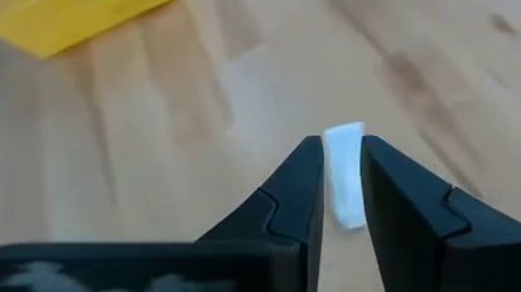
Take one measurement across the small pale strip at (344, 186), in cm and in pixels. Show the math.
Physical span ≈ 5.9 cm
Endpoints: (343, 125), (346, 230)
Span in the image = √((346 - 343)² + (230 - 125)²) = 105 px
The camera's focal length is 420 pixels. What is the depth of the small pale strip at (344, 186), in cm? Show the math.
Distance = focal length × physical span / span in the image = 420 × 5.9 / 105 = 23.6 cm
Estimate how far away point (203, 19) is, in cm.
32.4
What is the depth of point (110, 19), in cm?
33.3
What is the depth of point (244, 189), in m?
0.233
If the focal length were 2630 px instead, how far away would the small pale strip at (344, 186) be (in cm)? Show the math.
Distance = focal length × physical span / span in the image = 2630 × 5.9 / 105 = 147.8 cm
